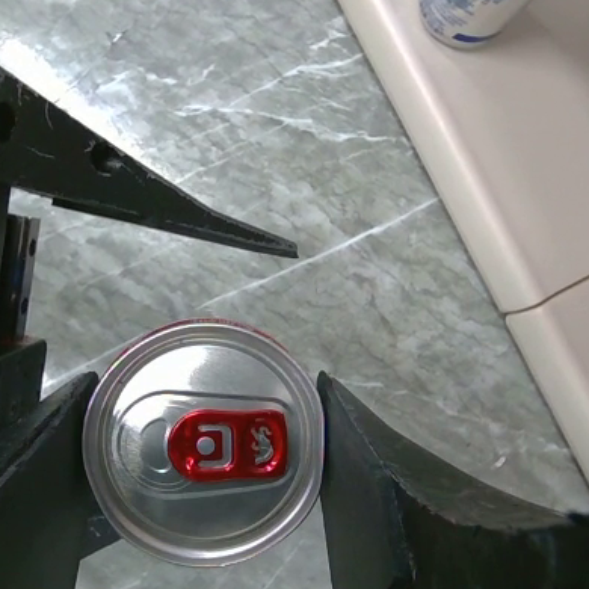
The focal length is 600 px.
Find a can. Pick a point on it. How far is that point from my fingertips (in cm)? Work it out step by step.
Where the fingertips would meet: at (206, 389), depth: about 14.9 cm
Can: at (204, 431), depth: about 12.4 cm
Forward = object depth - fingertip depth = 12.4 - 14.9 = -2.5 cm
Right of the fingertips: about 0.1 cm
Down from the fingertips: about 0.6 cm
Total distance = sqrt(forward^2 + right^2 + down^2) = sqrt((-2.5)^2 + 0.1^2 + 0.6^2) = 2.6 cm
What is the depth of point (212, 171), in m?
0.350
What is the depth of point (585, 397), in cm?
32.5
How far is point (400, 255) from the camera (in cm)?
35.0
